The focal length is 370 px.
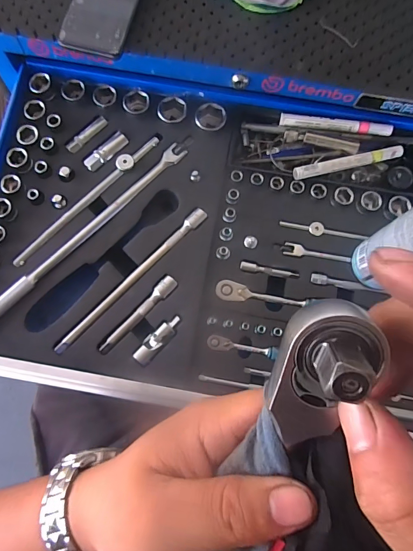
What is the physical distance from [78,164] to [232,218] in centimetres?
21.3

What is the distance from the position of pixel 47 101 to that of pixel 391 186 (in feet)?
1.523

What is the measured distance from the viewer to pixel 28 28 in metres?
0.413

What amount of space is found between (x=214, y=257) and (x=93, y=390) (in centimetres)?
20.9

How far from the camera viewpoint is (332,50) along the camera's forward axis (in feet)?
1.429

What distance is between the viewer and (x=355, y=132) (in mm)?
494

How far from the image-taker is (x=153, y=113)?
48.7 centimetres

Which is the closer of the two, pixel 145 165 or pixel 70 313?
pixel 70 313

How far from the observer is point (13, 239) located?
1.445ft

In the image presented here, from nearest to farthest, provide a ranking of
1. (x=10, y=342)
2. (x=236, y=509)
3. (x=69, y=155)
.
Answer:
(x=236, y=509), (x=10, y=342), (x=69, y=155)

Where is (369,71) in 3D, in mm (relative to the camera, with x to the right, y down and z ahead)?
(184, -232, 432)

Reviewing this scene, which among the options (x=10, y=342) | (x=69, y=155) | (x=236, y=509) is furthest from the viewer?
(x=69, y=155)

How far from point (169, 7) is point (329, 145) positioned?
0.255 meters

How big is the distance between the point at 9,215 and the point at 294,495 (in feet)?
1.445

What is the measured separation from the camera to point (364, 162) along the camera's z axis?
47.9 centimetres

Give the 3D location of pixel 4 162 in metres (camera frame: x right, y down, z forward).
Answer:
(-0.256, -0.143, 0.445)

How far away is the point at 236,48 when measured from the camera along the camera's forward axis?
0.425 meters

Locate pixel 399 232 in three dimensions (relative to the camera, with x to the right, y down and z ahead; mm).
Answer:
(183, -41, 363)

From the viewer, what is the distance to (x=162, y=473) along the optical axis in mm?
155

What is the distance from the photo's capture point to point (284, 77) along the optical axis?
438mm

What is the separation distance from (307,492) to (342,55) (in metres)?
0.461

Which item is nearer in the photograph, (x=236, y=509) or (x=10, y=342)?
(x=236, y=509)

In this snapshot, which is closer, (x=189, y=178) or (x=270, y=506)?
(x=270, y=506)
